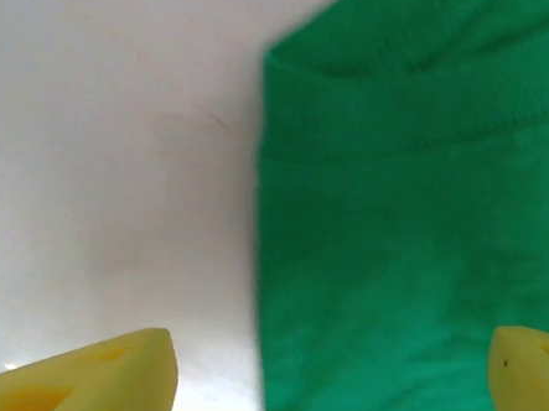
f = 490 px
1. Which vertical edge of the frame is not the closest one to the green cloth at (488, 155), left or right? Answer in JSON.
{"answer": "left"}
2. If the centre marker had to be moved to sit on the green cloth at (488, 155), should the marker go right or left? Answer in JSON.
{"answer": "right"}
